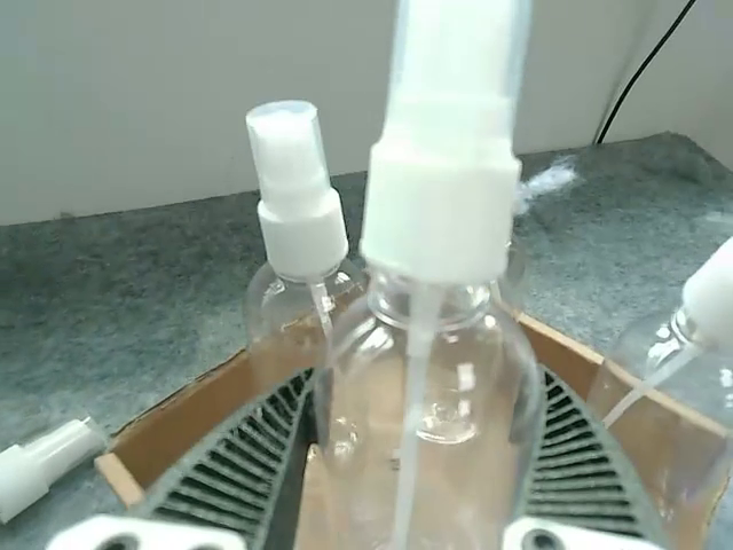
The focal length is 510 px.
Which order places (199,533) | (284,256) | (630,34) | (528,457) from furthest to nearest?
(630,34) → (284,256) → (528,457) → (199,533)

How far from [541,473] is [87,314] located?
26.6cm

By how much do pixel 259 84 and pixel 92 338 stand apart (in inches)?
7.30

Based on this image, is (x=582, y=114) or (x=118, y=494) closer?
(x=118, y=494)

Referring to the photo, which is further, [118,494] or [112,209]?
[112,209]

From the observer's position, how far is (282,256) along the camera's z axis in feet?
0.46

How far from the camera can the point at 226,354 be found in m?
0.26

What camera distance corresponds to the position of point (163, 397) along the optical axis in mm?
238

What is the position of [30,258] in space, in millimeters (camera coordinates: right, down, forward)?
(-213, -10, 315)

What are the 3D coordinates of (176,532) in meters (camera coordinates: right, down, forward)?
(-0.028, 0.036, 0.072)

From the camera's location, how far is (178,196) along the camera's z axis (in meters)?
0.37

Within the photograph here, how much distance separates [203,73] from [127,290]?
0.463 ft

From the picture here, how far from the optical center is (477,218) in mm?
81

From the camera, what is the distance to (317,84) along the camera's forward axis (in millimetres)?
349

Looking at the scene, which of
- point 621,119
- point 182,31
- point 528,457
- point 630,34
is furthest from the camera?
point 621,119

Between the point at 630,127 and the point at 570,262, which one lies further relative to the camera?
the point at 630,127

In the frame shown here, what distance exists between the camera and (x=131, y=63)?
0.31 metres

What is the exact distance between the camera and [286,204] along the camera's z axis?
129 millimetres

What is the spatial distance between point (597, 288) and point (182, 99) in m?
0.28

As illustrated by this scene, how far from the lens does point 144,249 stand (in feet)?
1.07

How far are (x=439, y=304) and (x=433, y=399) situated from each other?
0.059 feet

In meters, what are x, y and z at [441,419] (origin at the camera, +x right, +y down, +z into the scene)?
(0.011, 0.026, 0.093)

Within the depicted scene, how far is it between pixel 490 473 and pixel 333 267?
7.0 cm
